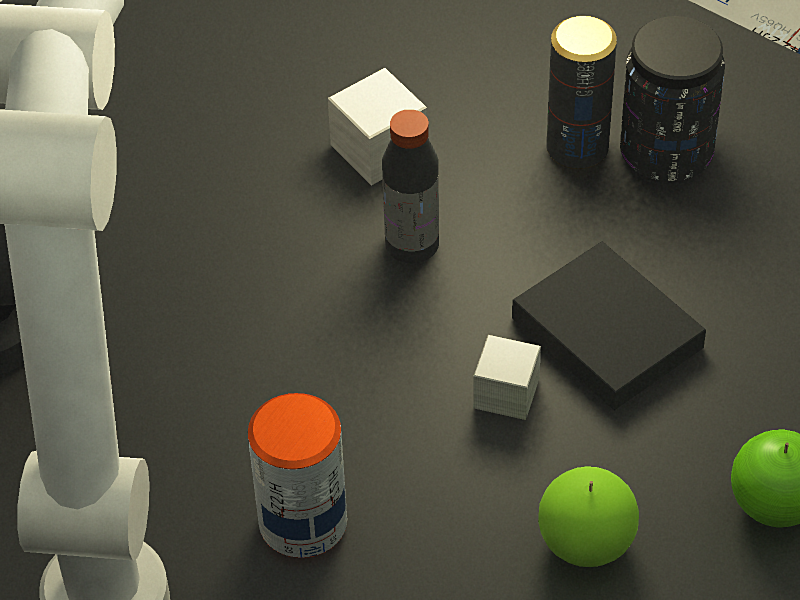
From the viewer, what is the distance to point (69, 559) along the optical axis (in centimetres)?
153.0

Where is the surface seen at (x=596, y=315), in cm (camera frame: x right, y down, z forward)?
(15.5, 1.2, 175.7)

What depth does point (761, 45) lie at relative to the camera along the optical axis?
198.1 cm

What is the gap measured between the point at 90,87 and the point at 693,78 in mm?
516

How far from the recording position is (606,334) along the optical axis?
174.4cm

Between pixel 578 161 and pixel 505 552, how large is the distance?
388mm

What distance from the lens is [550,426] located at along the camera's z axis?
171.9 cm

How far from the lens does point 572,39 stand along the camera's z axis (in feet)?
5.902

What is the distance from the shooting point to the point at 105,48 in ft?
5.110

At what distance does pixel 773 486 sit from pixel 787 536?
60mm

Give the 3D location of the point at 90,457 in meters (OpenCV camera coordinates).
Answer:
(-0.203, 0.103, 1.460)

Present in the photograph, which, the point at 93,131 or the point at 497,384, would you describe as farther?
the point at 497,384

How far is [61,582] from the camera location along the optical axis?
159.7cm

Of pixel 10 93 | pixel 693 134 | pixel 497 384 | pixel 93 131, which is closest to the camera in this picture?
pixel 93 131

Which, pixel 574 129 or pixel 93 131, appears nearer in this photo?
pixel 93 131

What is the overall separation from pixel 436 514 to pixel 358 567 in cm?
7.4

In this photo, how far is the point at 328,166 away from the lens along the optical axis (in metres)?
1.898
